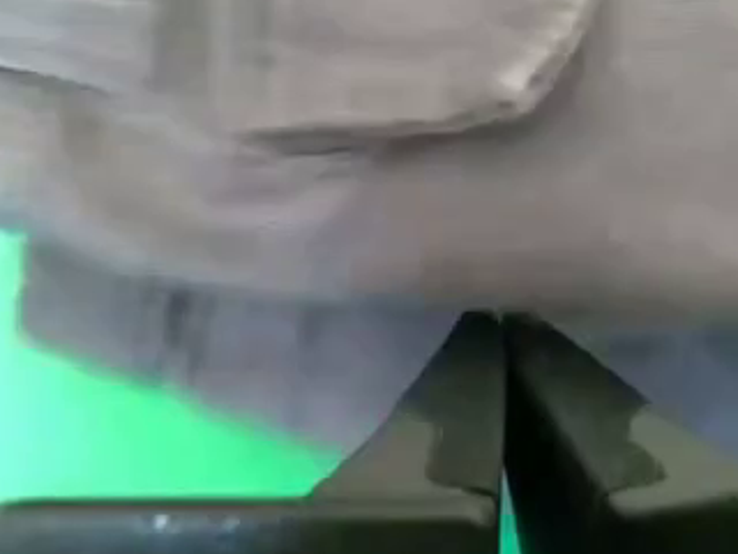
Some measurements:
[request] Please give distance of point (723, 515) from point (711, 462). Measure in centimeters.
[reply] Just about 2.1 centimeters.
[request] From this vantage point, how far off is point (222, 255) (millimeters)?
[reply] Roughly 99 millimeters from the viewpoint.
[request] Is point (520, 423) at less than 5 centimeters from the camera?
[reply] No
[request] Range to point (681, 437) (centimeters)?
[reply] I'd estimate 6.6 centimeters.
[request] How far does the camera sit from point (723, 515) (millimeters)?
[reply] Its depth is about 42 millimeters.
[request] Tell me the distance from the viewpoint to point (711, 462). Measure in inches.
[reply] Its depth is about 2.4 inches.
